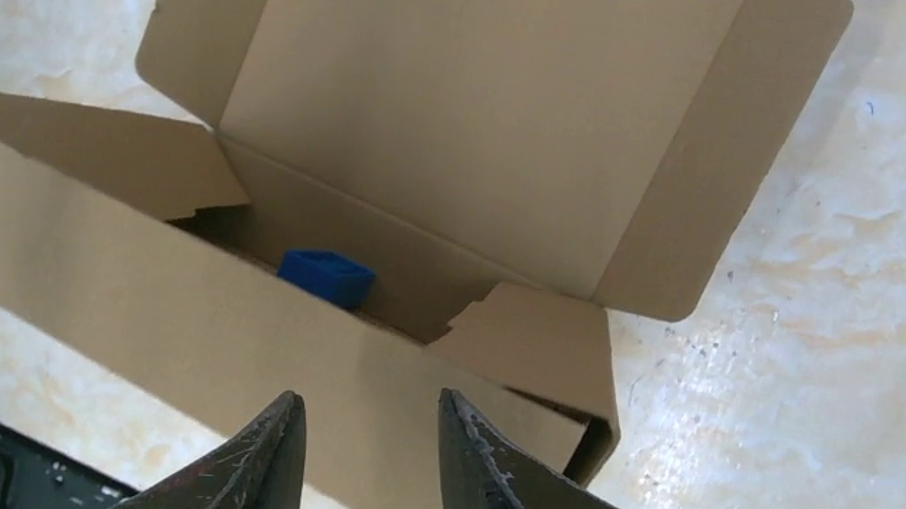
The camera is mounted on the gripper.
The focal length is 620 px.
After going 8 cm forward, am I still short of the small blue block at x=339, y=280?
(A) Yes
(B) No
(A)
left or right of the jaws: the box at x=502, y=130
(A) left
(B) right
(B)
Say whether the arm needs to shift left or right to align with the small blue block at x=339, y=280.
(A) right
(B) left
(B)
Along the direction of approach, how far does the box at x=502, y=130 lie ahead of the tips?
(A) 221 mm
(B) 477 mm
(A)
